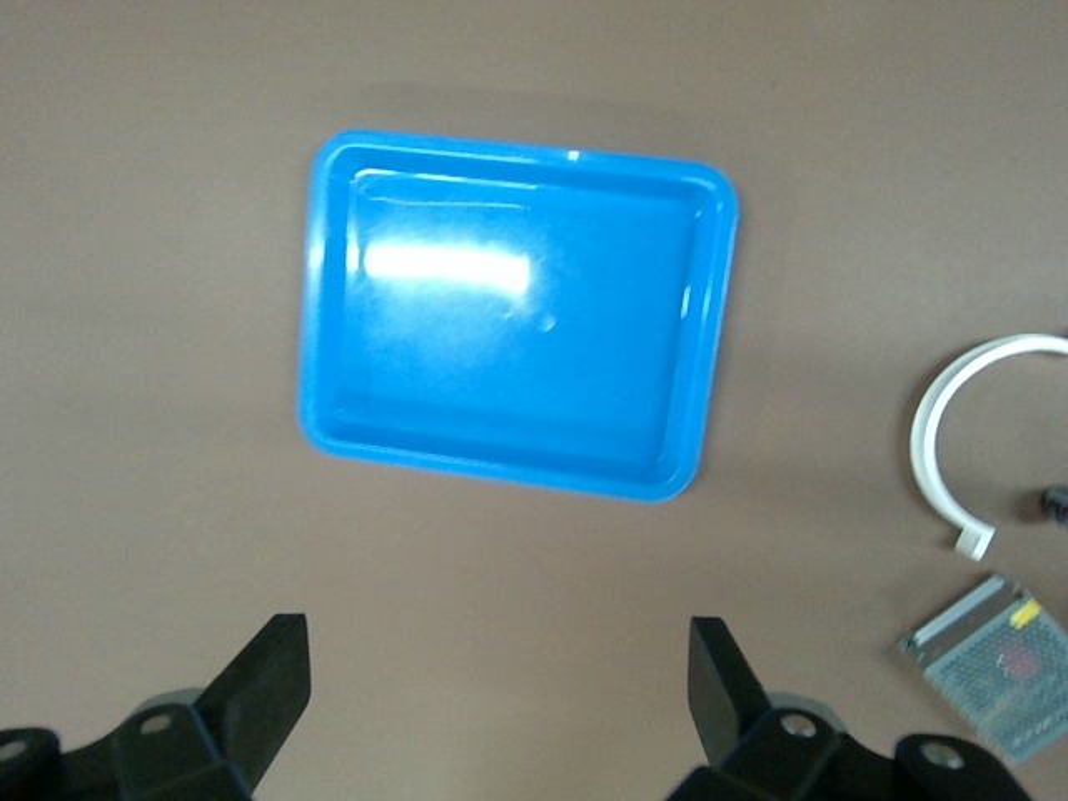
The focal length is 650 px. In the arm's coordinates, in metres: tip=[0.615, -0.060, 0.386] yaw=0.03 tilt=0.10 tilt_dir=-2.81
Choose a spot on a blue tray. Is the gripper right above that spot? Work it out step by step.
Blue tray: pixel (513, 301)
Spot straight below the gripper: (572, 426)
Offset right in the image ≈ -0.048 m
Offset up in the image ≈ 0.105 m
Image right, in the arm's axes = (cos(yaw), sin(yaw)) = (cos(0.03), sin(0.03)) = (1.000, 0.030)
Image up, in the arm's axes = (-sin(yaw), cos(yaw)) = (-0.030, 1.000)
Move = offset right · image right + offset up · image up = -0.048 · (1.000, 0.030) + 0.105 · (-0.030, 1.000) = (-0.051, 0.104) m
New position = tip + move = (0.615, -0.060) + (-0.051, 0.104) = (0.564, 0.044) m
Distance to move = √((-0.051)² + 0.104²) = 0.116 m
Lined up (within 0.02 m)? 0.116 ≥ 0.02, so no
